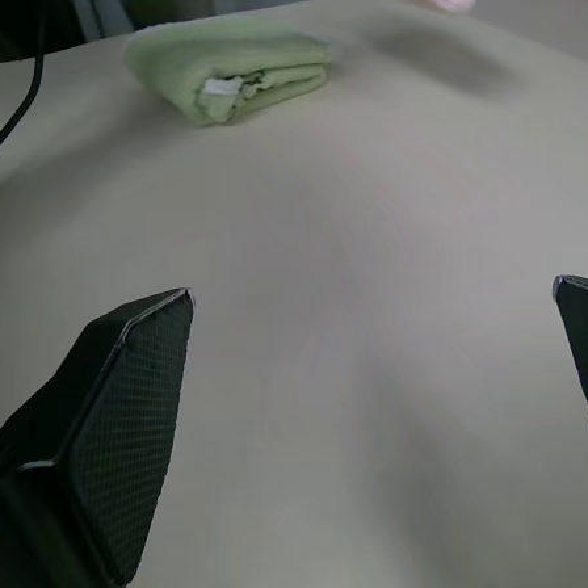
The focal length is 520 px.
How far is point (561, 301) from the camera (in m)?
0.100
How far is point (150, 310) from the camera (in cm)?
8.0
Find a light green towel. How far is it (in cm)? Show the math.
Pixel: (268, 63)
Endpoints: (141, 80), (330, 57)
Apparent span = √((330 - 141)² + (80 - 57)²) = 190 px
True span ≈ 16.3 cm
Distance from the camera = focal length · true span / apparent span = 520 · 16.3 / 190 = 44.6 cm
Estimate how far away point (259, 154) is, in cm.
38.5
